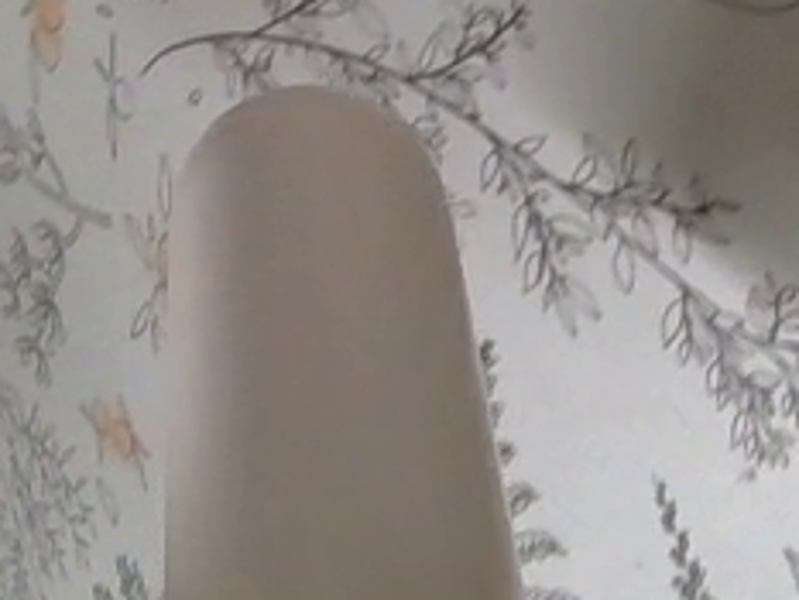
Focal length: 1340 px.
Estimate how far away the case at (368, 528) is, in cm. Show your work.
Physical span ≈ 2.1 cm
Edges: (166, 528), (512, 528)
Span in pixels = 512 - 166 = 346 px
Distance = focal length × physical span / span in pixels = 1340 × 2.1 / 346 = 8.1 cm
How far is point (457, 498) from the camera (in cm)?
7.9
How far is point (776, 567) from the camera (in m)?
0.13
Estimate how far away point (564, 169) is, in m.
0.15
